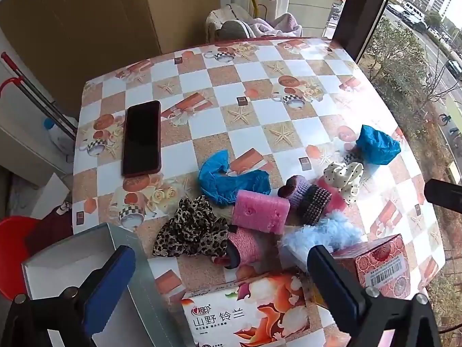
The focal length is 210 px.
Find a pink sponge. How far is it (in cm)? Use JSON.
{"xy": [256, 211], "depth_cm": 26.6}
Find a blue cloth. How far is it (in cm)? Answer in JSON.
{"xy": [377, 148], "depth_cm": 29.4}
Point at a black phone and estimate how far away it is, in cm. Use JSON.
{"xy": [141, 158], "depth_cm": 35.5}
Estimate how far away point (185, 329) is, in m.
0.269
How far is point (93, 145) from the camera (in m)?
0.377
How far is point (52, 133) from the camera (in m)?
0.830
